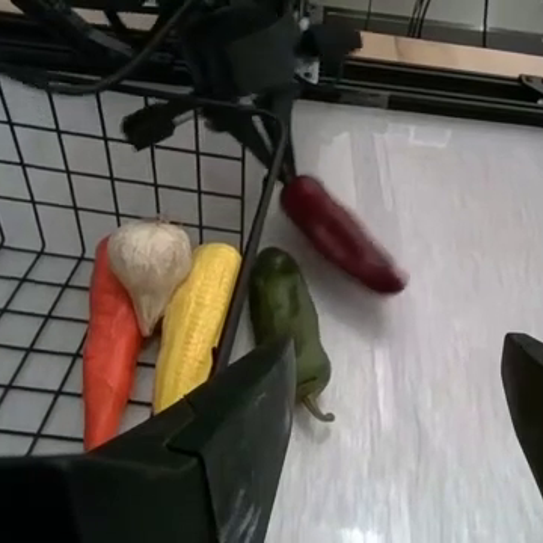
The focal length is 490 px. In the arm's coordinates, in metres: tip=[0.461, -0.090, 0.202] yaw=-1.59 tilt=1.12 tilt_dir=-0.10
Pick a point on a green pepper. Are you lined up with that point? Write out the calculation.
Green pepper: at (279, 296)
Spot straight below the gripper: below the image
Error right in the image ≈ -0.029 m
Error up in the image ≈ 0.151 m
Image right, in the arm's axes = (cos(yaw), sin(yaw)) = (cos(-1.59), sin(-1.59)) = (-0.019, -1.000)
Image up, in the arm's axes = (-sin(yaw), cos(yaw)) = (1.000, -0.019)
Move = error right × image right + error up × image up = -0.029 × (-0.019, -1.000) + 0.151 × (1.000, -0.019) = (0.152, 0.026) m
New position = tip + move = (0.461, -0.090) + (0.152, 0.026) = (0.613, -0.064) m
Length of the move = √(0.152² + 0.026²) = 0.154 m
Lined up (within 0.02 m)? 0.154 ≥ 0.02, so no
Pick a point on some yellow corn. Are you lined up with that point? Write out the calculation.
Yellow corn: at (195, 314)
Spot straight below the gripper: below the image
Error right in the image ≈ -0.079 m
Error up in the image ≈ 0.128 m
Image right, in the arm's axes = (cos(yaw), sin(yaw)) = (cos(-1.59), sin(-1.59)) = (-0.019, -1.000)
Image up, in the arm's axes = (-sin(yaw), cos(yaw)) = (1.000, -0.019)
Move = error right × image right + error up × image up = -0.079 × (-0.019, -1.000) + 0.128 × (1.000, -0.019) = (0.130, 0.077) m
New position = tip + move = (0.461, -0.090) + (0.130, 0.077) = (0.591, -0.013) m
Length of the move = √(0.130² + 0.077²) = 0.151 m
Lined up (within 0.02 m)? 0.151 ≥ 0.02, so no
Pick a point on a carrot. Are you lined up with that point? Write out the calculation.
Carrot: at (112, 347)
Spot straight below the gripper: below the image
Error right in the image ≈ -0.124 m
Error up in the image ≈ 0.106 m
Image right, in the arm's axes = (cos(yaw), sin(yaw)) = (cos(-1.59), sin(-1.59)) = (-0.019, -1.000)
Image up, in the arm's axes = (-sin(yaw), cos(yaw)) = (1.000, -0.019)
Move = error right × image right + error up × image up = -0.124 × (-0.019, -1.000) + 0.106 × (1.000, -0.019) = (0.108, 0.122) m
New position = tip + move = (0.461, -0.090) + (0.108, 0.122) = (0.569, 0.032) m
Length of the move = √(0.108² + 0.122²) = 0.163 m
Lined up (within 0.02 m)? 0.163 ≥ 0.02, so no
